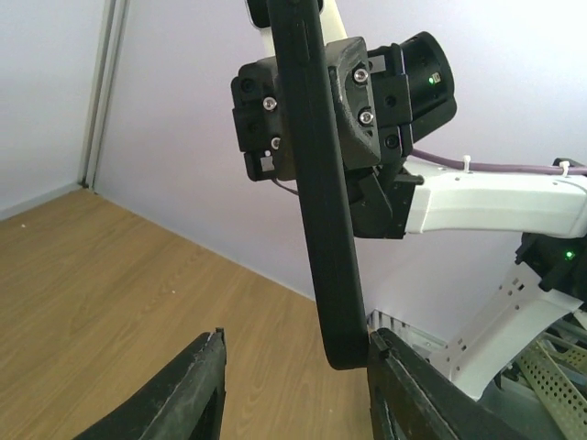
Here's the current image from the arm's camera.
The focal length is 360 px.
<question>Does the point at (487,228) lie farther from the camera than the point at (44,93)?</question>
<answer>nope</answer>
<question>Which has the larger distance to the camera, the point at (47,263) or the point at (115,41)?</question>
<answer>the point at (115,41)</answer>
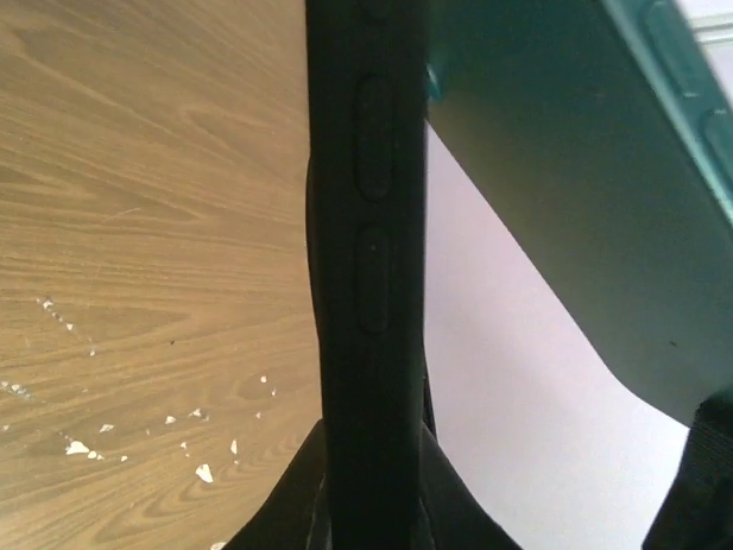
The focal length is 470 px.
<question>Does the point at (197,207) lie farther from the camera than the point at (644,524)?</question>
<answer>nope</answer>
<question>Which has the larger distance to the camera, the point at (138,75) or the point at (228,317)?</question>
<answer>the point at (228,317)</answer>
